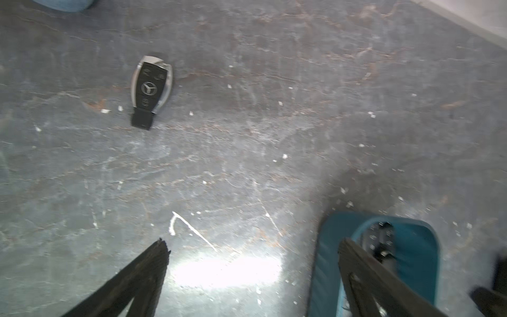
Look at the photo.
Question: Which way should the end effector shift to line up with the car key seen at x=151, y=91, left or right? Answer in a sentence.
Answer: It's left for the car key seen at x=151, y=91.

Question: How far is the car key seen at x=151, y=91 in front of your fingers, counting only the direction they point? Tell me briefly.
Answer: 0.135 meters along the approach axis.

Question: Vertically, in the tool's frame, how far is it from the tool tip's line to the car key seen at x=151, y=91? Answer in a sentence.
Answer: Moving 0.057 meters up aligns it.

